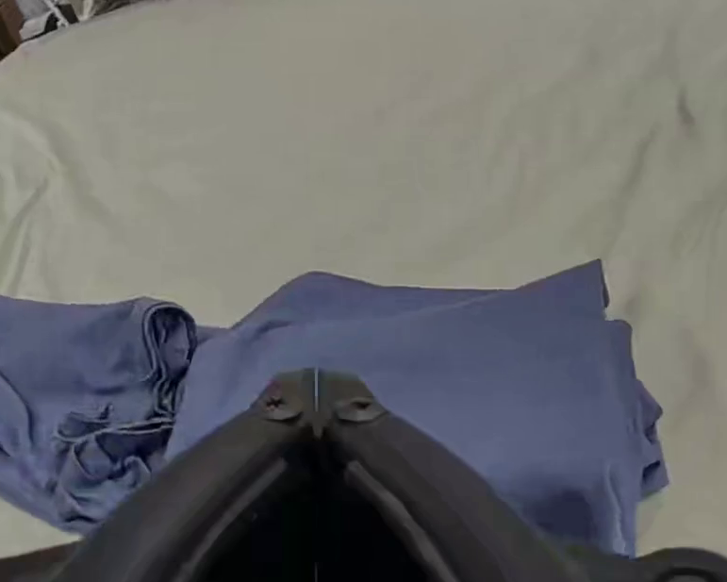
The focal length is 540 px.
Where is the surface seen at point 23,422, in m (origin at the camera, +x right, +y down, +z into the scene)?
(-0.192, 0.089, 0.271)

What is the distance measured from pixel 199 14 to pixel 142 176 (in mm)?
555

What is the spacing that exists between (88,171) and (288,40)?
294 millimetres

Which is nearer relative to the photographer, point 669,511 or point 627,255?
point 669,511

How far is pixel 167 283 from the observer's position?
0.349m

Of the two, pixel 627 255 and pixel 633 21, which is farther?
pixel 633 21

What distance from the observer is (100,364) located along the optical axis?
0.285 metres

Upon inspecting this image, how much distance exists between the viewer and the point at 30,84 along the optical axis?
2.767 feet

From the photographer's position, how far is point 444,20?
518mm

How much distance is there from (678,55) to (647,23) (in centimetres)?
6.7

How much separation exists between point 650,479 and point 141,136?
1.769 feet

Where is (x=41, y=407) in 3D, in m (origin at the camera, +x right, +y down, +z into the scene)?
(-0.187, 0.080, 0.284)

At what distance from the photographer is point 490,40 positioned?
1.509 feet

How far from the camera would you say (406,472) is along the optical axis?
0.298 ft

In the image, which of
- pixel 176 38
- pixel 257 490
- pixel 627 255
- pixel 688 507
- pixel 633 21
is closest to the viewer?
pixel 257 490

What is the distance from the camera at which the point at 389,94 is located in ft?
1.447

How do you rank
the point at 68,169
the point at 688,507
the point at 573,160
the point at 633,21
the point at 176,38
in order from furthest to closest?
1. the point at 176,38
2. the point at 68,169
3. the point at 633,21
4. the point at 573,160
5. the point at 688,507

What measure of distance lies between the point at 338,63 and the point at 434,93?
148 mm

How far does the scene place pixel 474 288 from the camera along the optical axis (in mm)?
282

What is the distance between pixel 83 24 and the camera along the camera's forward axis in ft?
3.729

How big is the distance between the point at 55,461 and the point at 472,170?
1.002 feet

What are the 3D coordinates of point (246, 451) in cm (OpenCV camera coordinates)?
(-2.0, 2.9, 9.2)

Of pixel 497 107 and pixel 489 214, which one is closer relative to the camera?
pixel 489 214
